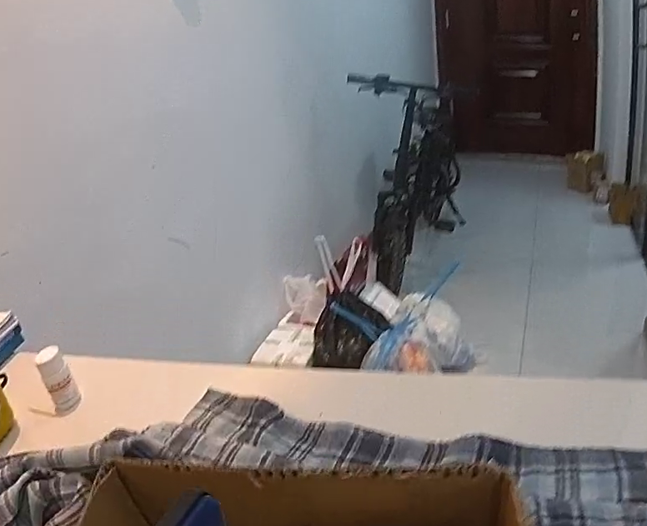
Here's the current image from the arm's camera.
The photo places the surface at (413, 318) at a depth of 5 ft.
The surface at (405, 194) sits 6 ft from the camera.
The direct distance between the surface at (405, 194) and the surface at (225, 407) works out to 5 ft.
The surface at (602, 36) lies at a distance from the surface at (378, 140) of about 6 ft.
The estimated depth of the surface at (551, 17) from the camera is 10 ft.
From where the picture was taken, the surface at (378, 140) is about 8 ft away.
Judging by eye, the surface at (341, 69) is 7 ft from the camera.
